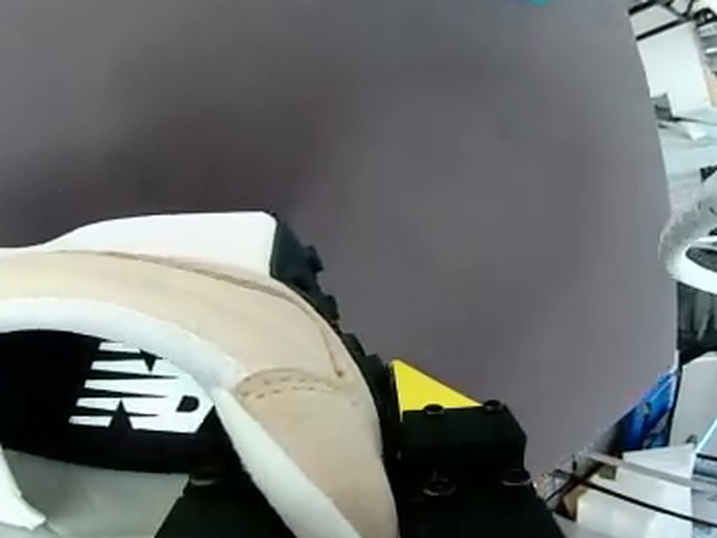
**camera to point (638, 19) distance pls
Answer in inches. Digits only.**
65.0

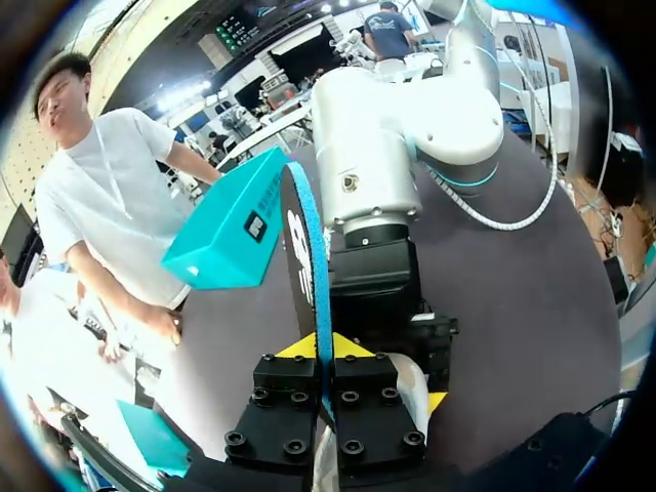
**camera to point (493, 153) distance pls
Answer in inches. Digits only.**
5.5

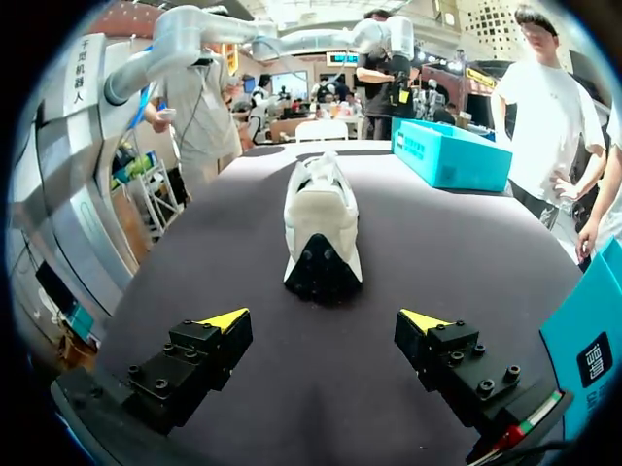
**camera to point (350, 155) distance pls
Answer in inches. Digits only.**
27.0

